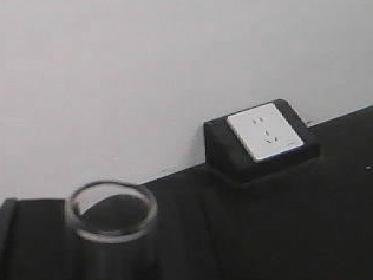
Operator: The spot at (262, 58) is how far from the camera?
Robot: Approximately 94.7 centimetres.
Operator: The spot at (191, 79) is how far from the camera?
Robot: Approximately 89.2 centimetres.
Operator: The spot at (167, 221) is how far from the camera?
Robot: Approximately 10.8 centimetres.
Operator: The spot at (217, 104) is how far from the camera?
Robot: Approximately 93.4 centimetres.
